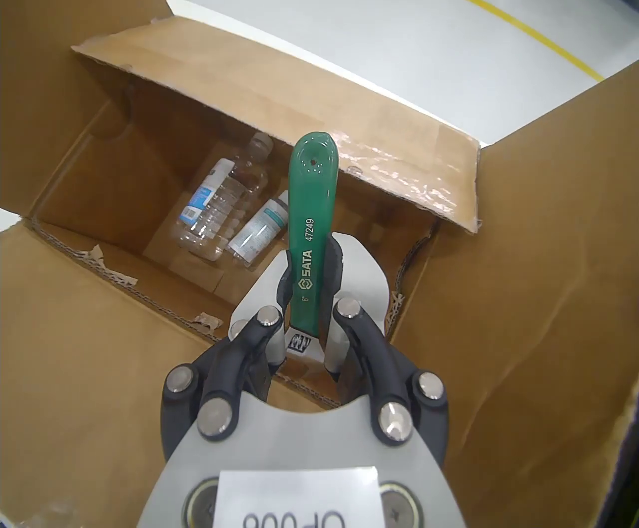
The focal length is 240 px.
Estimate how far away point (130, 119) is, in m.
0.222
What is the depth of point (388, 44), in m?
0.439
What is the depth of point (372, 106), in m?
0.187
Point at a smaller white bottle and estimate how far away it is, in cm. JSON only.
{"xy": [259, 228], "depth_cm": 29.8}
